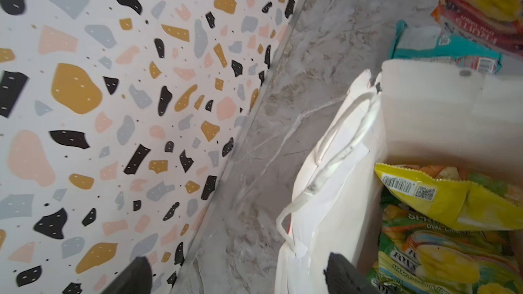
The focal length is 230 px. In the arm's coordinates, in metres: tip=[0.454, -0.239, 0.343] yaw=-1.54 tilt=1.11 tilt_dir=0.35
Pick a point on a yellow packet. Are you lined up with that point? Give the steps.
Yellow packet: at (469, 201)
Where the gripper would land if it went straight down: (361, 280)
Gap right in the picture ≈ 0.128 m
Gap up in the picture ≈ 0.058 m
Picture right, in the arm's axes = (cos(yaw), sin(yaw)) = (cos(-1.54), sin(-1.54)) = (0.031, -1.000)
Picture up, in the arm's axes = (-sin(yaw), cos(yaw)) = (1.000, 0.031)
Move = gap right · picture right + gap up · picture up = 0.128 · (0.031, -1.000) + 0.058 · (1.000, 0.031) = (0.062, -0.126) m
New position = tip + move = (0.454, -0.239) + (0.062, -0.126) = (0.516, -0.365) m
Distance to move = √(0.062² + (-0.126)²) = 0.140 m
Lined up (within 0.02 m)? 0.140 ≥ 0.02, so no
